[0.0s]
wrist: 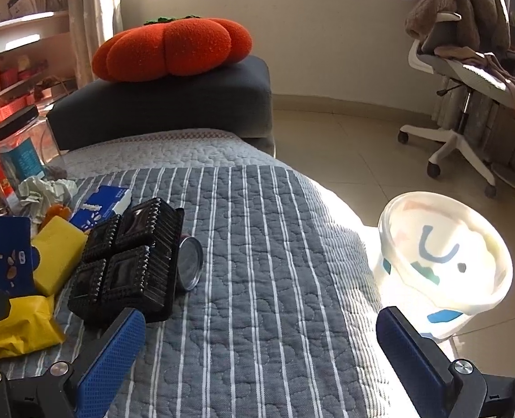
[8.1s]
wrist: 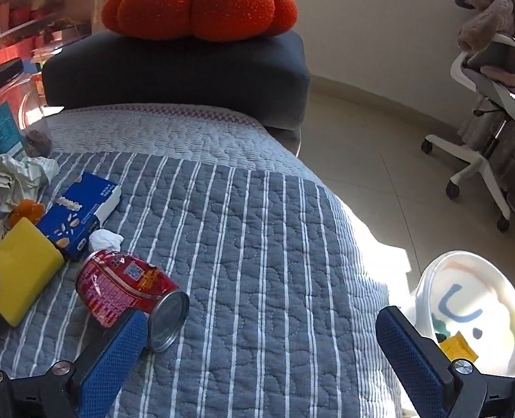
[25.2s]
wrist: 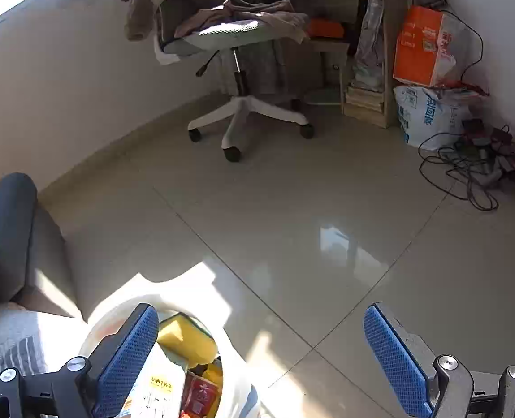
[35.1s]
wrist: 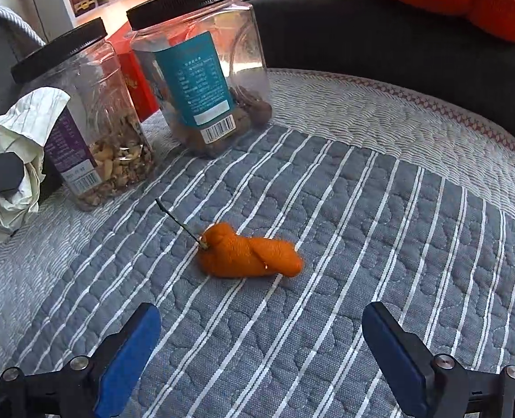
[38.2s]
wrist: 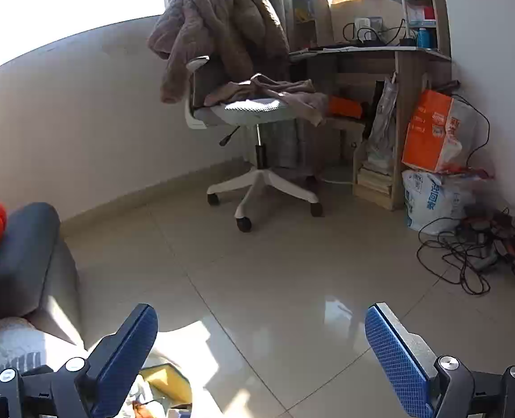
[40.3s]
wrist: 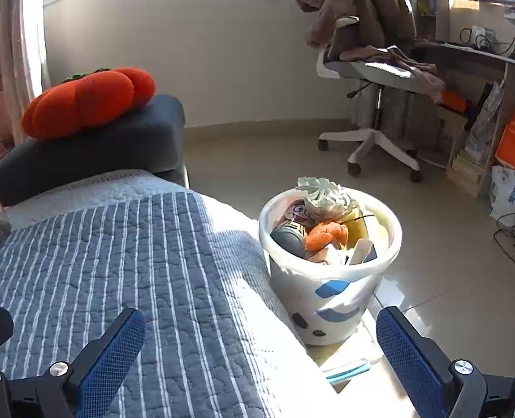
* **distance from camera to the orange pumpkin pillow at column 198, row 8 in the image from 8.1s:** 30.5 cm
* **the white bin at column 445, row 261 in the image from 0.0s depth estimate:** 34.5 cm
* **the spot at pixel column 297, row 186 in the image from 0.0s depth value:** 37.5 cm
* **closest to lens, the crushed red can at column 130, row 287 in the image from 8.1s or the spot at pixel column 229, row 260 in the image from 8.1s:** The crushed red can at column 130, row 287 in the image from 8.1s
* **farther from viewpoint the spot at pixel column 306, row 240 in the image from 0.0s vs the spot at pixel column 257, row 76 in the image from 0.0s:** The spot at pixel column 257, row 76 in the image from 0.0s
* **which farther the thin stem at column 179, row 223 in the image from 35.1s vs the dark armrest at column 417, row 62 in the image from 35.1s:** The dark armrest
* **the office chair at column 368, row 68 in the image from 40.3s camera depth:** 89.7 cm
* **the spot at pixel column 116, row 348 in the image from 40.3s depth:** 7.6 cm
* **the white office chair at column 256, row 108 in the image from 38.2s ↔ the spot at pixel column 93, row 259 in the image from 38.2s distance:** 90.2 cm
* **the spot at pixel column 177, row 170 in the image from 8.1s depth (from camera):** 30.6 cm
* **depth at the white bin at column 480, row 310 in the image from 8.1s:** 25.9 cm
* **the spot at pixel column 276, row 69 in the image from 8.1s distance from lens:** 39.2 cm
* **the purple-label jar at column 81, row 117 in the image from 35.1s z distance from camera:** 18.0 cm
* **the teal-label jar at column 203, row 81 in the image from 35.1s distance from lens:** 19.2 cm
